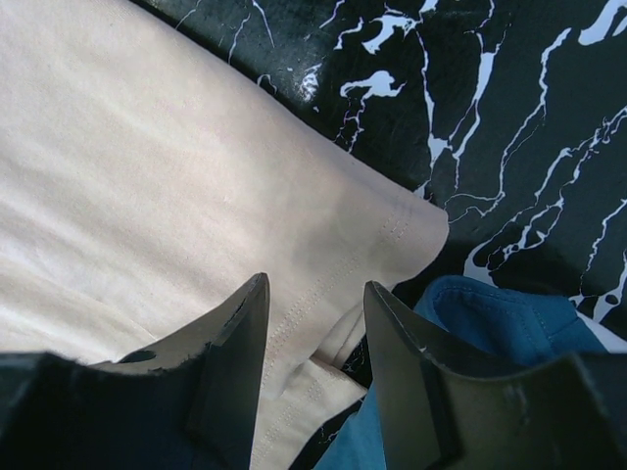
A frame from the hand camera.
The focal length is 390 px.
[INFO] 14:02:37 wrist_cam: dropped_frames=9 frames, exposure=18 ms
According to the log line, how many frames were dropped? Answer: The log line says 9 frames were dropped.
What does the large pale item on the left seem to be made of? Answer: It seems to be made of soft woven fabric.
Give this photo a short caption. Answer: Gripper above cloths
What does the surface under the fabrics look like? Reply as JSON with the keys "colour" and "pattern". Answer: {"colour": "black", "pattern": "white marble-like veins"}
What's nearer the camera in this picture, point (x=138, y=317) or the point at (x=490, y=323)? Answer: the point at (x=490, y=323)
